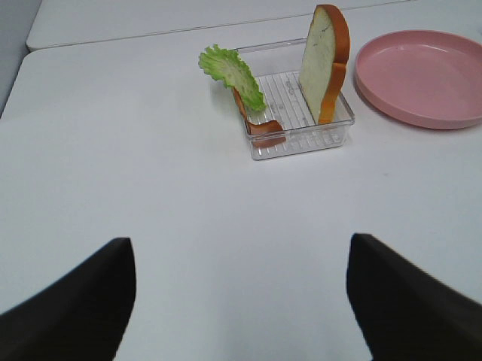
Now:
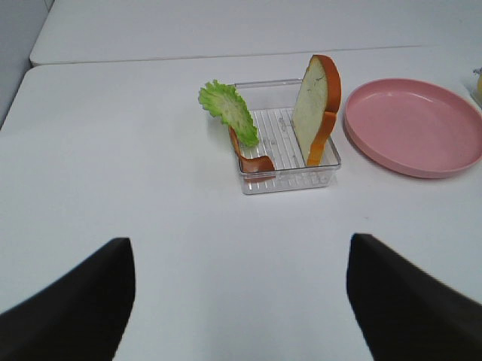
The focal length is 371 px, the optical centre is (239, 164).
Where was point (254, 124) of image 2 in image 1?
[259, 90]
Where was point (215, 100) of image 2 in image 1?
[217, 64]
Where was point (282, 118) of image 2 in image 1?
[288, 81]
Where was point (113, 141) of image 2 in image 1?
[115, 117]
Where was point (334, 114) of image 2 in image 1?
[343, 66]
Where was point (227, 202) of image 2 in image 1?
[236, 169]
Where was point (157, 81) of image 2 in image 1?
[156, 55]
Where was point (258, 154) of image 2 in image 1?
[266, 119]
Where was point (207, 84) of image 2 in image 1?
[207, 49]
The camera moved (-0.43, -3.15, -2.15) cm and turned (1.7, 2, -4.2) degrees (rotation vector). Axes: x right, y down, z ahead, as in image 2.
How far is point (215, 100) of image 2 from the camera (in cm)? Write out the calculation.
In image 1: (217, 64)
Lens distortion: small
With the camera's turn undone = (217, 64) rotated by (-1.7, -2, 4.2) degrees = (211, 74)
Parallax in y = 74 − 100 = -26 px
Pixels from centre = 74 − 164 = -90 px
Depth = (focal length × move down − pixels from centre × move ahead) / parallax = (371 × (-3.15) − (-90) × (-2.15)) / (-26) = (-1168.65 − 193.5) / (-26) = -1362.15 / (-26) = 52.4 cm
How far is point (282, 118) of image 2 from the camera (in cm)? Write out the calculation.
In image 1: (288, 81)
Lens distortion: small
With the camera's turn undone = (288, 81) rotated by (-1.7, -2, 4.2) degrees = (280, 96)
Parallax in y = 96 − 118 = -22 px
Pixels from centre = 96 − 164 = -68 px
Depth = (focal length × move down − pixels from centre × move ahead) / parallax = (371 × (-3.15) − (-68) × (-2.15)) / (-22) = (-1168.65 − 146.2) / (-22) = -1314.85 / (-22) = 59.8 cm
